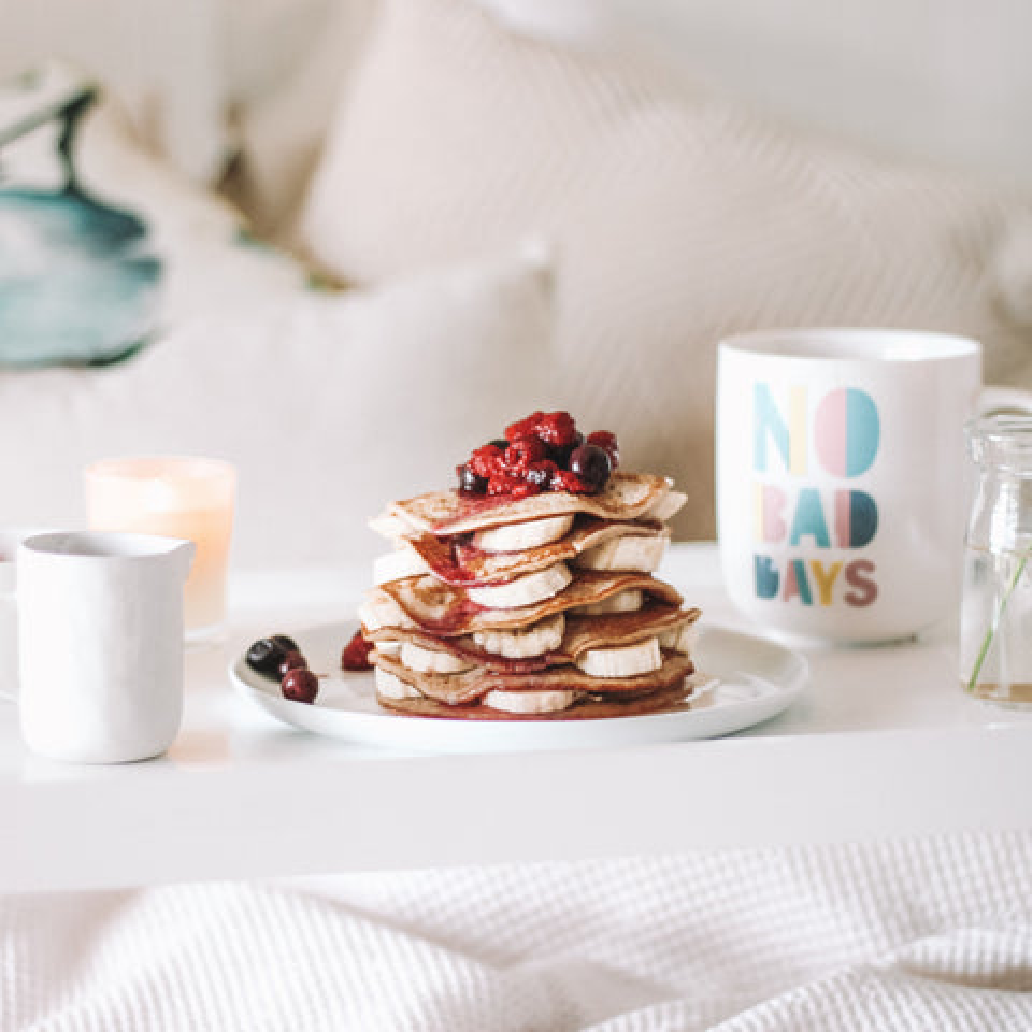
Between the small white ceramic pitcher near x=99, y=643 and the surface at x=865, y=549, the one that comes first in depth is the small white ceramic pitcher near x=99, y=643.
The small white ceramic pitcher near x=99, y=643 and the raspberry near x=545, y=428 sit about 18cm from each other.
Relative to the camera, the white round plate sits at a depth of 92cm.
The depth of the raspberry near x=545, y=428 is 96cm.
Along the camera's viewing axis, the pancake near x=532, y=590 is 93cm out.
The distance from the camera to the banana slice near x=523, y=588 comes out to 93cm.
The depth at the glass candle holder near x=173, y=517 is 108cm.
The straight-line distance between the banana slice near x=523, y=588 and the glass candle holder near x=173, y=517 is 21cm.
